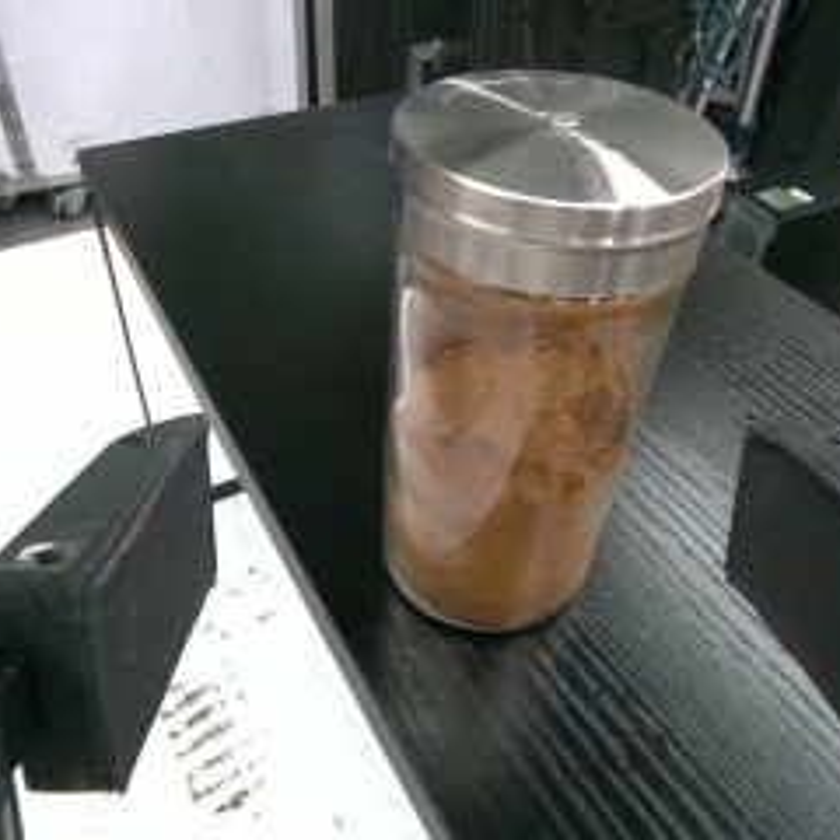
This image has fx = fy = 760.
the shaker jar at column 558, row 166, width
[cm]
4.3 cm.
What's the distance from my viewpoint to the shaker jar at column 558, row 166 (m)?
0.101 m.
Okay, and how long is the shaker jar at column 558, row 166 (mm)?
103 mm.
